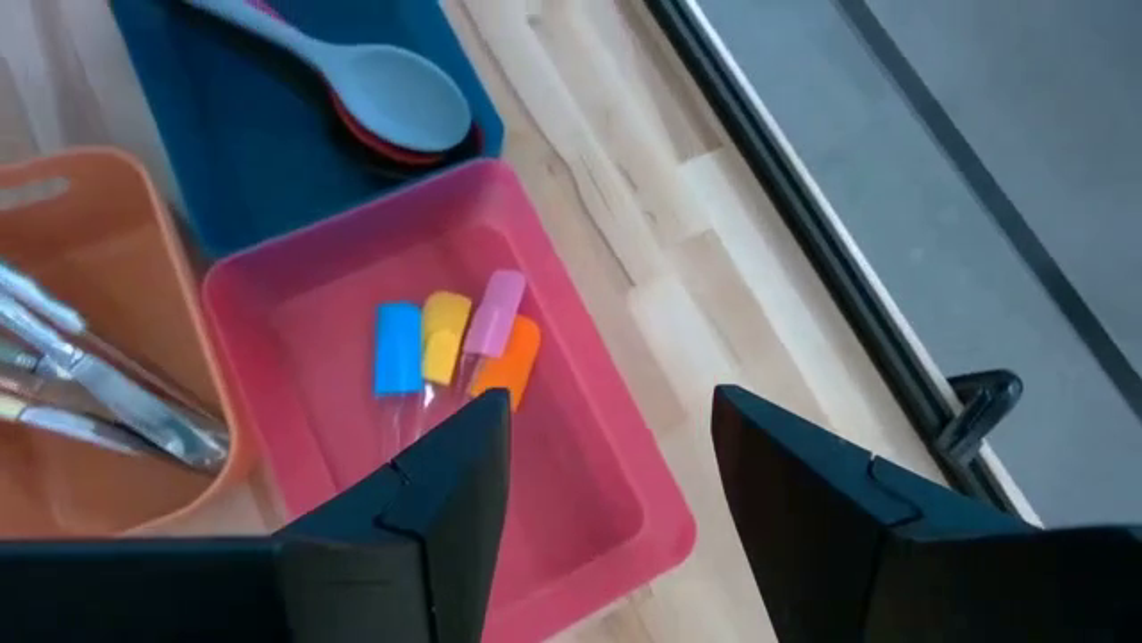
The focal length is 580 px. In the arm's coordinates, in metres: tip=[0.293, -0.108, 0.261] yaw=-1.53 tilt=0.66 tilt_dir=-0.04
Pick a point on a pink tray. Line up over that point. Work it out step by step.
Pink tray: at (600, 520)
Going straight down, the gripper lands at: (557, 469)
Error right in the image ~ 0.028 m
Error up in the image ~ -0.031 m
Image right, in the arm's axes = (cos(yaw), sin(yaw)) = (cos(-1.53), sin(-1.53)) = (0.041, -0.999)
Image up, in the arm's axes = (-sin(yaw), cos(yaw)) = (0.999, 0.041)
Move = error right * image right + error up * image up = 0.028 * (0.041, -0.999) + (-0.031) * (0.999, 0.041) = (-0.030, -0.029) m
New position = tip + move = (0.293, -0.108) + (-0.030, -0.029) = (0.263, -0.137) m
Distance to move = sqrt((-0.030)**2 + (-0.029)**2) = 0.042 m
Lined up to begin with (within 0.02 m)? 0.042 >= 0.02, so no
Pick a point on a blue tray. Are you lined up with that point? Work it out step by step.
Blue tray: at (272, 163)
Going straight down, the gripper lands at: (557, 469)
Error right in the image ~ -0.202 m
Error up in the image ~ 0.204 m
Image right, in the arm's axes = (cos(yaw), sin(yaw)) = (cos(-1.53), sin(-1.53)) = (0.041, -0.999)
Image up, in the arm's axes = (-sin(yaw), cos(yaw)) = (0.999, 0.041)
Move = error right * image right + error up * image up = -0.202 * (0.041, -0.999) + 0.204 * (0.999, 0.041) = (0.196, 0.210) m
New position = tip + move = (0.293, -0.108) + (0.196, 0.210) = (0.489, 0.102) m
Distance to move = sqrt(0.196**2 + 0.210**2) = 0.287 m
Lined up (within 0.02 m)? 0.287 >= 0.02, so no
